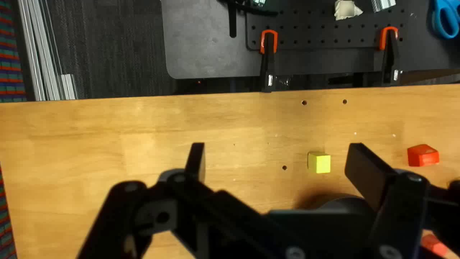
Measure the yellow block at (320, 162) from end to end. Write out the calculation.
Real size ≈ 4.1 cm
Edges: (308, 162), (330, 162)
Apparent size = 330 − 308 = 22 px
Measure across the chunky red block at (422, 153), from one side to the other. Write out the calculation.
Real size ≈ 4.2 cm
Edges: (421, 144), (425, 165)
Apparent size = √((425 − 421)² + (165 − 144)²) = 21 px
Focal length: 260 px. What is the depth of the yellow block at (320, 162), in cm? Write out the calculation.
Depth = focal length × real size / apparent size = 260 × 4.1 / 22 = 48.5 cm
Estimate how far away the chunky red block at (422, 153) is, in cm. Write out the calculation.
Depth = focal length × real size / apparent size = 260 × 4.2 / 21 = 52.0 cm
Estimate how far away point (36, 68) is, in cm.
125.3
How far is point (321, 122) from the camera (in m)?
0.511
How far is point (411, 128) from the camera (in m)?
0.526
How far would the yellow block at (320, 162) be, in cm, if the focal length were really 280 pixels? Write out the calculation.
Depth = focal length × real size / apparent size = 280 × 4.1 / 22 = 52.2 cm
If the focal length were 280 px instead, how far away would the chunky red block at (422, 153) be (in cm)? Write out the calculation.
Depth = focal length × real size / apparent size = 280 × 4.2 / 21 = 56.0 cm
